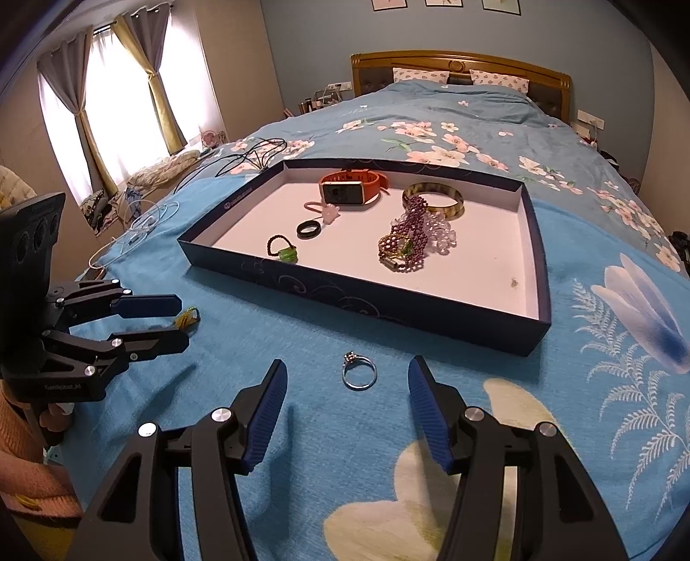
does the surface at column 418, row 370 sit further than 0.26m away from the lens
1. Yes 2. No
2
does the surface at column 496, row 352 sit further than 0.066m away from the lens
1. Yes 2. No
1
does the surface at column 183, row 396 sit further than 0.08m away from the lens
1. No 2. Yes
2
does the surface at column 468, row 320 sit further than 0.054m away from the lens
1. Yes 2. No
1
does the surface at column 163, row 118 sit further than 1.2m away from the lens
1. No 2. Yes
2
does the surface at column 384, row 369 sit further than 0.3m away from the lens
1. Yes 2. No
2
